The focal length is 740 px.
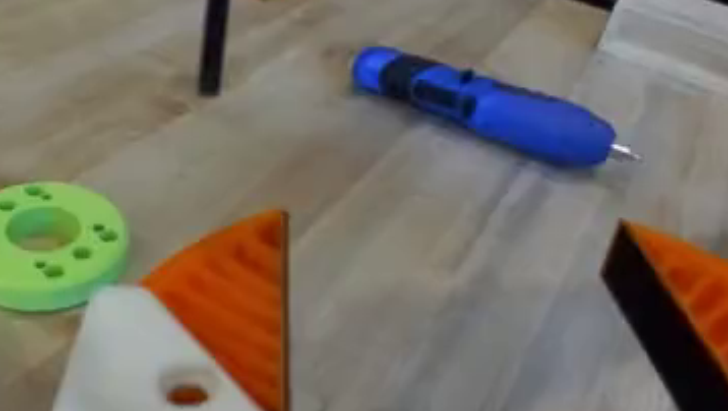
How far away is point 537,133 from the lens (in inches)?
22.26

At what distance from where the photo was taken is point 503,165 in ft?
1.85

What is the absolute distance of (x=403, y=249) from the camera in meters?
0.46

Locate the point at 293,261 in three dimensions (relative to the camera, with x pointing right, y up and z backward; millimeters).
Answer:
(-41, -32, -424)

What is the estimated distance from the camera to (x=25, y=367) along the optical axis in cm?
32.3

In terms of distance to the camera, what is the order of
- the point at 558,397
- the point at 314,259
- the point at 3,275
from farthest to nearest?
the point at 314,259, the point at 558,397, the point at 3,275

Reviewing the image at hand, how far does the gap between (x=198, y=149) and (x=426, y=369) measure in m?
0.22

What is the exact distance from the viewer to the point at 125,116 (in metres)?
0.51

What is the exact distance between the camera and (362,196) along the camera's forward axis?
19.38 inches

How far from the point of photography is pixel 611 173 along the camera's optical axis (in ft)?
1.92

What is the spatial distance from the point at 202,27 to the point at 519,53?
310 millimetres

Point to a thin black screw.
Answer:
[214, 39]

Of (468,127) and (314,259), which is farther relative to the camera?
(468,127)

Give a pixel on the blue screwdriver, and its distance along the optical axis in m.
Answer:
(484,104), 0.572 m

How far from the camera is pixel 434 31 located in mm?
747

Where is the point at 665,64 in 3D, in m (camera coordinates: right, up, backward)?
(0.295, 0.139, -0.773)

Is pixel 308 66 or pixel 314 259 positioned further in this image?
pixel 308 66

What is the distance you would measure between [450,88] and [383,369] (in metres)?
0.28

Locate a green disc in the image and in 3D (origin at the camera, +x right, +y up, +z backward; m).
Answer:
[43,243], at (-0.173, -0.020, -0.383)

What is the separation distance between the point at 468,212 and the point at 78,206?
25.1 centimetres
